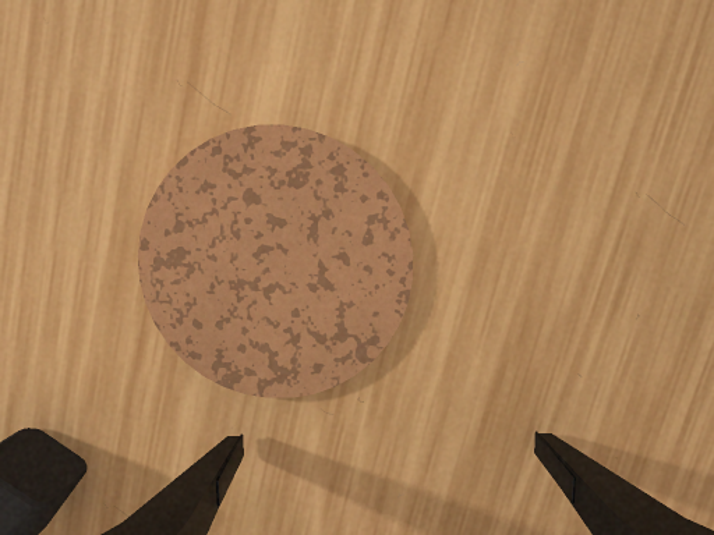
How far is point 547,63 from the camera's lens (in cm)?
13.0

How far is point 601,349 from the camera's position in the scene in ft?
0.466

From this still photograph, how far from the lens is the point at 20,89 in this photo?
0.438 feet

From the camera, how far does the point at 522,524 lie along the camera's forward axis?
151 millimetres

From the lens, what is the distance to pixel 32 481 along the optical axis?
5.17 inches

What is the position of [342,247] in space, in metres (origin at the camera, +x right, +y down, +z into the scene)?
(-0.005, -0.007, 0.135)

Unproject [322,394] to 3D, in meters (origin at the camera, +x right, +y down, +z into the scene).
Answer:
(-0.012, 0.046, 0.146)

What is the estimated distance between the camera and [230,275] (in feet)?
0.448

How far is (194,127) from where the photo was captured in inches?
5.29

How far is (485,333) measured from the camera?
142 millimetres
